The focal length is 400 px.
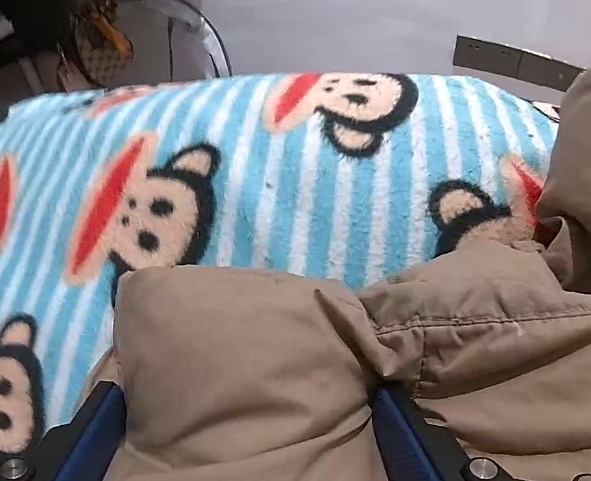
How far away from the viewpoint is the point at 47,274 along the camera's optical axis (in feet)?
0.522

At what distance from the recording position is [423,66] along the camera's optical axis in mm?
903

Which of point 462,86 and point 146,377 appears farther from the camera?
point 462,86

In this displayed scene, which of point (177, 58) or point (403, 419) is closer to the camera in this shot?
point (403, 419)

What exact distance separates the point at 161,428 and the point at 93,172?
141 mm

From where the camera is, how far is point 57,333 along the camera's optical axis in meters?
0.146

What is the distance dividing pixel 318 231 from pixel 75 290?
10.7 cm

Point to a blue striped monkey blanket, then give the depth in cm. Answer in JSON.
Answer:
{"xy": [244, 202], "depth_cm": 15.9}

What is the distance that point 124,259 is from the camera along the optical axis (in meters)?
0.159

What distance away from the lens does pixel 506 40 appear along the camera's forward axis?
78.1 cm

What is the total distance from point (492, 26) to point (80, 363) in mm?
1008

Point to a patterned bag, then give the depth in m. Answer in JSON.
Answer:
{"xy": [101, 40], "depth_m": 0.663}

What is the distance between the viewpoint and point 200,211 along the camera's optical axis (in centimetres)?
16.2

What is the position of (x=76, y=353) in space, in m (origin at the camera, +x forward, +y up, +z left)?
(0.142, -0.045, 0.090)

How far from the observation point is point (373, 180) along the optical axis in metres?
0.154

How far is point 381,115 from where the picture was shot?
16.9 cm

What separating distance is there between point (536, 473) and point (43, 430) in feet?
0.595

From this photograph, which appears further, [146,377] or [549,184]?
[549,184]

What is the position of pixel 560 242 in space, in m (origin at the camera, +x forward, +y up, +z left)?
(0.119, 0.002, -0.095)

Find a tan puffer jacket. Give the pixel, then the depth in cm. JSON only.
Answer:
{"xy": [535, 391], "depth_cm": 9.8}
